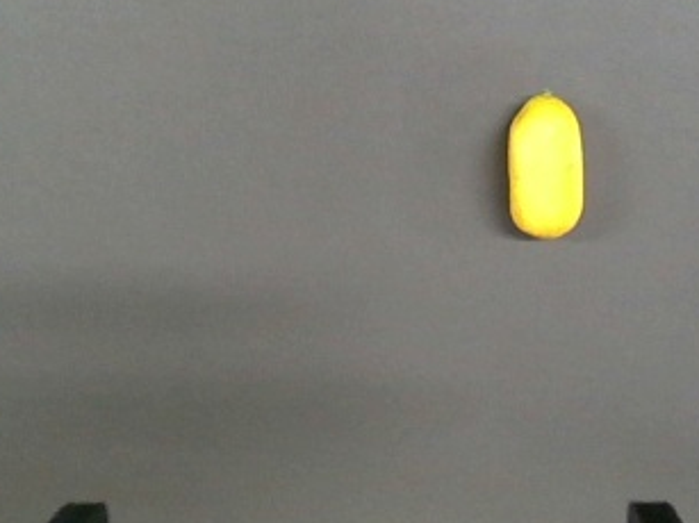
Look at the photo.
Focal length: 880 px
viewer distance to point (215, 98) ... 54.8 centimeters.
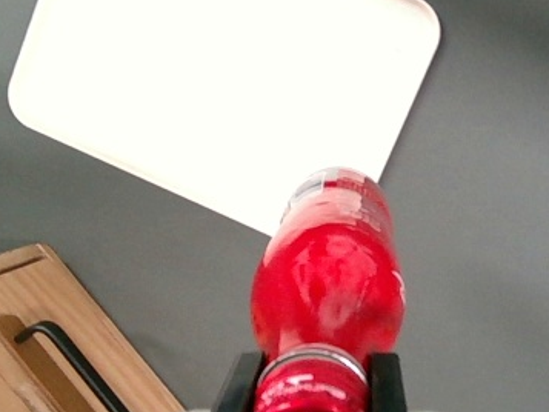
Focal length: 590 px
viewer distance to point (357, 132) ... 56.2 centimeters.
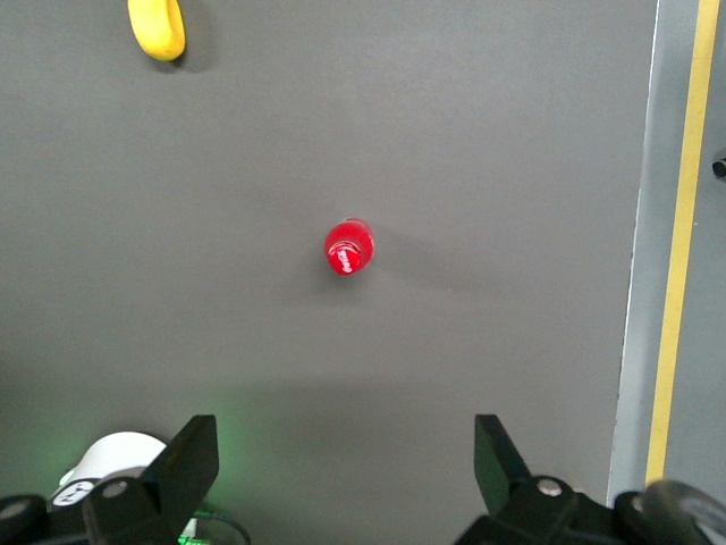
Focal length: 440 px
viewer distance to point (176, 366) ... 57.8 centimeters.
